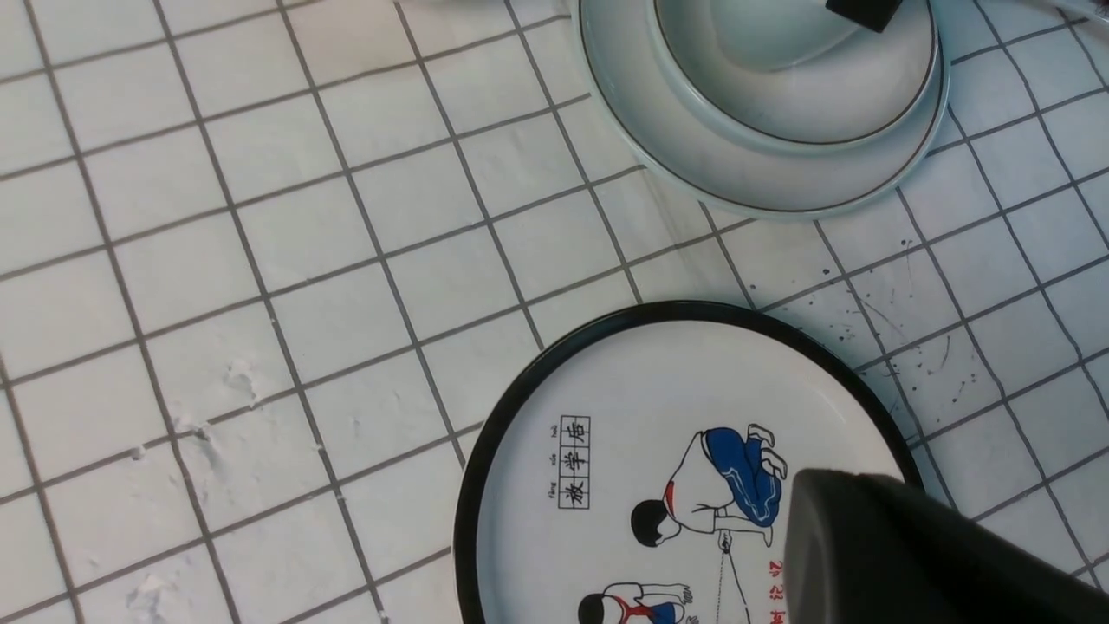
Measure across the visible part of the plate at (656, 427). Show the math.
Real span ≈ 17.9 cm
Opposite edges: (468, 462), (912, 462)
Span in pixels = 912 - 468 = 444 px
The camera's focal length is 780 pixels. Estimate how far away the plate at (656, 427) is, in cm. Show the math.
Distance = focal length · real span / span in pixels = 780 · 17.9 / 444 = 31.4 cm
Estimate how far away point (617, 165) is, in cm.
34.9
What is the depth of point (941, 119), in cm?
38.7
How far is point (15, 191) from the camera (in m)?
0.303
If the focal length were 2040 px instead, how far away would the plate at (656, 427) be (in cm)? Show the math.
Distance = focal length · real span / span in pixels = 2040 · 17.9 / 444 = 82.2 cm
